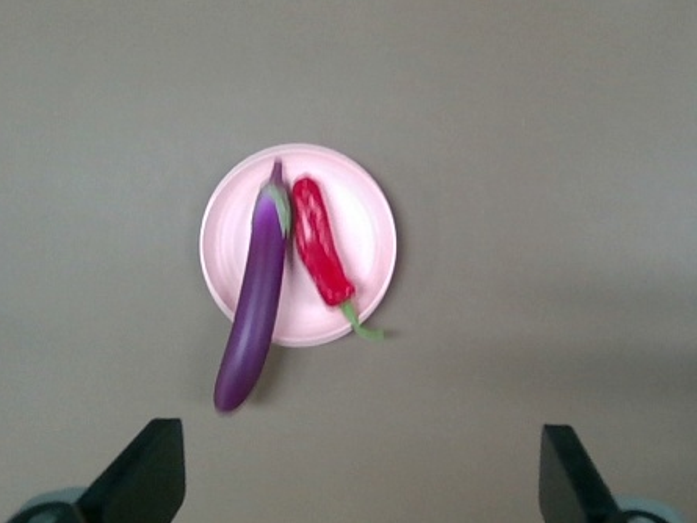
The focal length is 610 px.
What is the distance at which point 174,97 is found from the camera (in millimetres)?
657

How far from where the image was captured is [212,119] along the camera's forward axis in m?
0.65

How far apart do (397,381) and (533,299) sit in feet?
0.54

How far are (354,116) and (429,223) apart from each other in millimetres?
137

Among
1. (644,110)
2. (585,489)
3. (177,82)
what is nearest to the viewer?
(585,489)

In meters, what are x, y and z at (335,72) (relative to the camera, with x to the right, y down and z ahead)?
(-0.013, -0.200, 0.636)

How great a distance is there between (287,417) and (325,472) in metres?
0.07

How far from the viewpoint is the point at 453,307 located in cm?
62.8

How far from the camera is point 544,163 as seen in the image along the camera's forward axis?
0.61 metres

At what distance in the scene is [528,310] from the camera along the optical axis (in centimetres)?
61.9

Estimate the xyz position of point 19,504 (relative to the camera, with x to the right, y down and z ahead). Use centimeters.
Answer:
(-34.7, 25.8, 68.7)

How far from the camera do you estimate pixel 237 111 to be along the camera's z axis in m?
0.65

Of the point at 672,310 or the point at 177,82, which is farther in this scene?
the point at 177,82

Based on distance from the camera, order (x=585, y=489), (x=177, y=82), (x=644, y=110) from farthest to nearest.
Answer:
(x=177, y=82) > (x=644, y=110) > (x=585, y=489)

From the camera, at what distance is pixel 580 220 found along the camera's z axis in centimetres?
61.0

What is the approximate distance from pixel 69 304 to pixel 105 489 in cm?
60.6

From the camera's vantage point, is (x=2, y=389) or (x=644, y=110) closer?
(x=644, y=110)

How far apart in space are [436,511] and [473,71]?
1.509 ft

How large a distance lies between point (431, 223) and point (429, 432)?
0.715 ft

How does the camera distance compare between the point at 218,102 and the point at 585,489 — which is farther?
the point at 218,102

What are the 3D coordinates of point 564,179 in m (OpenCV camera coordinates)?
(0.225, -0.085, 0.611)

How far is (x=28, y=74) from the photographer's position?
2.214ft

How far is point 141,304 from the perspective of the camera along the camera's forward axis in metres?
0.67
